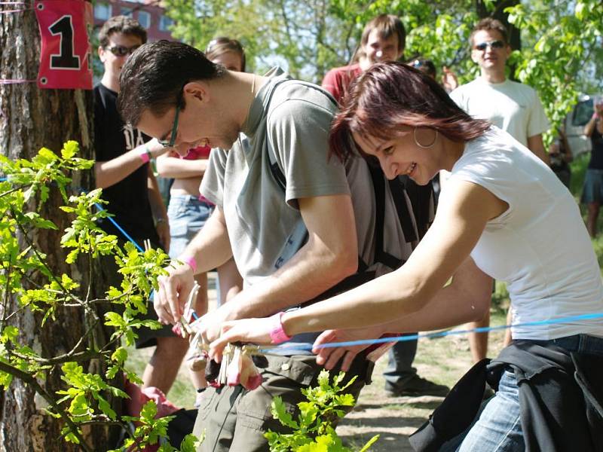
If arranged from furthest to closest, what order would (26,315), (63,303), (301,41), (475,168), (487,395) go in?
(301,41) > (487,395) > (26,315) > (63,303) > (475,168)

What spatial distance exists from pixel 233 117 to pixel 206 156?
2548 millimetres

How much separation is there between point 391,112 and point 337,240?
1.32 feet

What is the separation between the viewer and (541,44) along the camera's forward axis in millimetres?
8125

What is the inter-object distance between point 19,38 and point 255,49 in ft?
71.7

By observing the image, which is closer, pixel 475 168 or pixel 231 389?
pixel 475 168

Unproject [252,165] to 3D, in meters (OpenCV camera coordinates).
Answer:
(-0.15, -0.18, 2.49)

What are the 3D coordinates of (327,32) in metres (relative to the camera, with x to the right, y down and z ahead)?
(0.77, -5.74, 24.48)

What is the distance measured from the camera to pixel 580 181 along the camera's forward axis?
18.7 m

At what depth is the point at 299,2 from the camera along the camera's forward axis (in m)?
23.8

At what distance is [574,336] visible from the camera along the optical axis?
2.10 meters

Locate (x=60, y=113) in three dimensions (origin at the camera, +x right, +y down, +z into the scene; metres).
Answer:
(-0.92, -0.43, 3.14)

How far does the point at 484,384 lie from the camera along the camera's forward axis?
87.1 inches

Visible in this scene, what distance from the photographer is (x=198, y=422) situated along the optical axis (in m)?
2.65

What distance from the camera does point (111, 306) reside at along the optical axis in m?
3.40

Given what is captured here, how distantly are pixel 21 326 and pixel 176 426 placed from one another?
693 mm

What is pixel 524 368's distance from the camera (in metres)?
2.07

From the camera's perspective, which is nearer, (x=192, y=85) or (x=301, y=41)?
(x=192, y=85)

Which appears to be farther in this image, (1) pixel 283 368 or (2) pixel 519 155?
(1) pixel 283 368

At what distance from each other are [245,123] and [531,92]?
345 cm

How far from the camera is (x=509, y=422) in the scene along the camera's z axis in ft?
6.84

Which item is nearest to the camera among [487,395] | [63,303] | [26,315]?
[63,303]

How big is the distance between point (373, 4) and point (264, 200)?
9.63m
